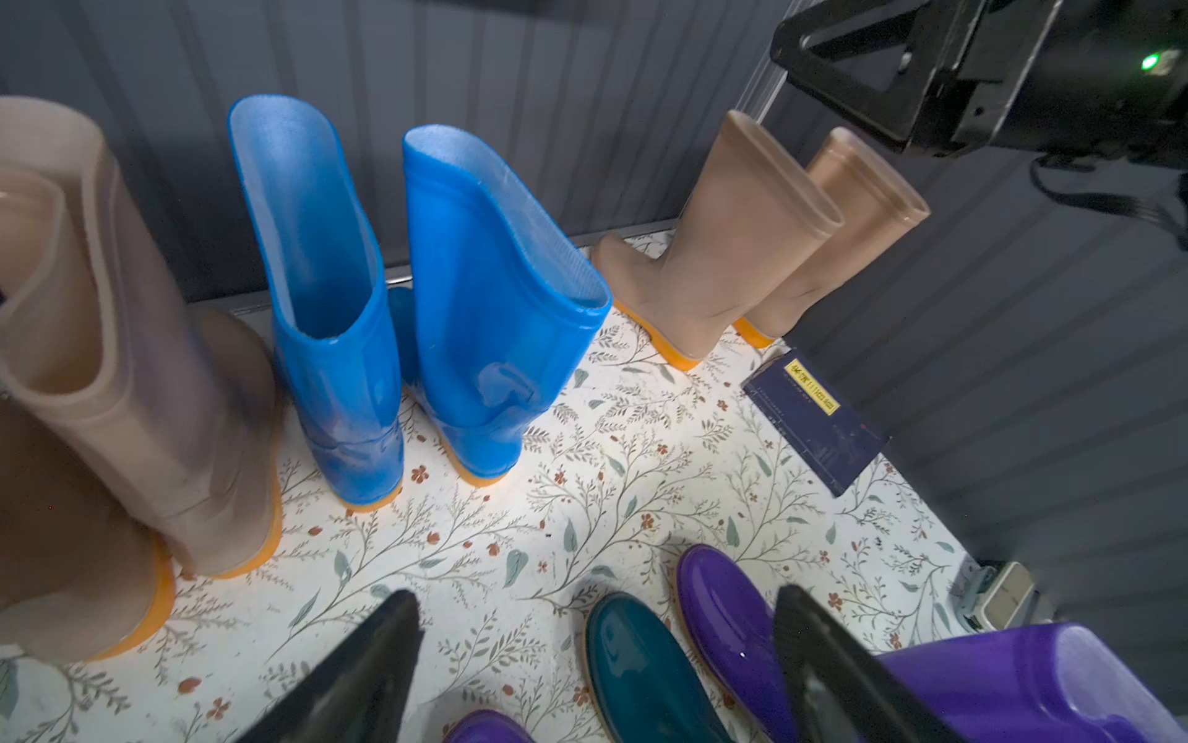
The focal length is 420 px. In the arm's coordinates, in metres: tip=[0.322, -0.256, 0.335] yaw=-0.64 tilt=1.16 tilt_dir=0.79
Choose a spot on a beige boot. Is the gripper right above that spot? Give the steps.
Beige boot: at (757, 220)
Going straight down, the gripper lands at: (474, 691)
Gap right in the image ≈ 0.204 m
Gap up in the image ≈ 0.357 m
Image right, in the arm's axes = (cos(yaw), sin(yaw)) = (cos(-0.64), sin(-0.64)) = (0.802, -0.597)
Image up, in the arm's axes = (-sin(yaw), cos(yaw)) = (0.597, 0.802)
Move = gap right * image right + gap up * image up = 0.204 * (0.802, -0.597) + 0.357 * (0.597, 0.802) = (0.377, 0.165) m
New position = tip + move = (0.322, -0.256) + (0.377, 0.165) = (0.699, -0.091) m
Distance to move = sqrt(0.377^2 + 0.165^2) = 0.412 m
Lined up (within 0.02 m)? 0.412 >= 0.02, so no
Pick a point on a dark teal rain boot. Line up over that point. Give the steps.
Dark teal rain boot: at (645, 685)
Going straight down, the gripper lands at: (474, 691)
Gap right in the image ≈ 0.129 m
Gap up in the image ≈ 0.003 m
Image right, in the arm's axes = (cos(yaw), sin(yaw)) = (cos(-0.64), sin(-0.64)) = (0.802, -0.597)
Image up, in the arm's axes = (-sin(yaw), cos(yaw)) = (0.597, 0.802)
Move = gap right * image right + gap up * image up = 0.129 * (0.802, -0.597) + 0.003 * (0.597, 0.802) = (0.105, -0.075) m
New position = tip + move = (0.322, -0.256) + (0.105, -0.075) = (0.427, -0.331) m
Distance to move = sqrt(0.105^2 + (-0.075)^2) = 0.129 m
Lined up before the move (within 0.02 m)? 0.129 >= 0.02, so no
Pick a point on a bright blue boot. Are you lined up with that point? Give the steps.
Bright blue boot: at (311, 354)
Going straight down, the gripper lands at: (474, 691)
Gap right in the image ≈ -0.103 m
Gap up in the image ≈ 0.092 m
Image right, in the arm's axes = (cos(yaw), sin(yaw)) = (cos(-0.64), sin(-0.64)) = (0.802, -0.597)
Image up, in the arm's axes = (-sin(yaw), cos(yaw)) = (0.597, 0.802)
Move = gap right * image right + gap up * image up = -0.103 * (0.802, -0.597) + 0.092 * (0.597, 0.802) = (-0.028, 0.135) m
New position = tip + move = (0.322, -0.256) + (-0.028, 0.135) = (0.294, -0.121) m
Distance to move = sqrt((-0.028)^2 + 0.135^2) = 0.138 m
Lined up (within 0.02 m)? 0.138 >= 0.02, so no
